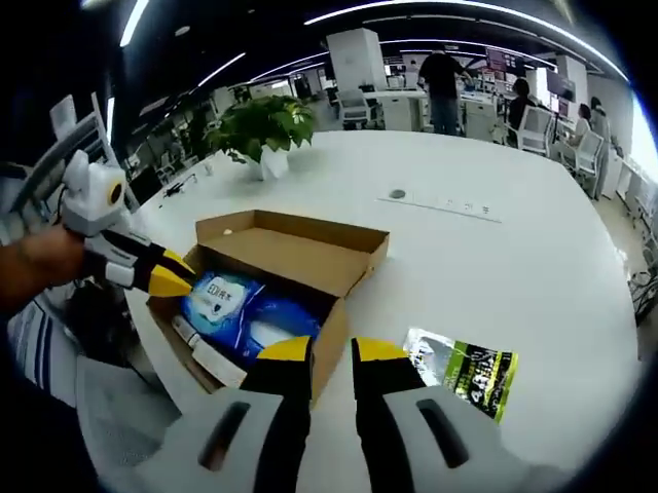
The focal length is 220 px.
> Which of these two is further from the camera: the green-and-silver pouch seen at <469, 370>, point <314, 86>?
point <314, 86>
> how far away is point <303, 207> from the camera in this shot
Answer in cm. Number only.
52.4
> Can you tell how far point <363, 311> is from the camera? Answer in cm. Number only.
28.7
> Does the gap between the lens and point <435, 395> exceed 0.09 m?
No
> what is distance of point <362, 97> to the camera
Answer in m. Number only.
2.662
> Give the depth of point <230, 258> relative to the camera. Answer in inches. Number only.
11.8
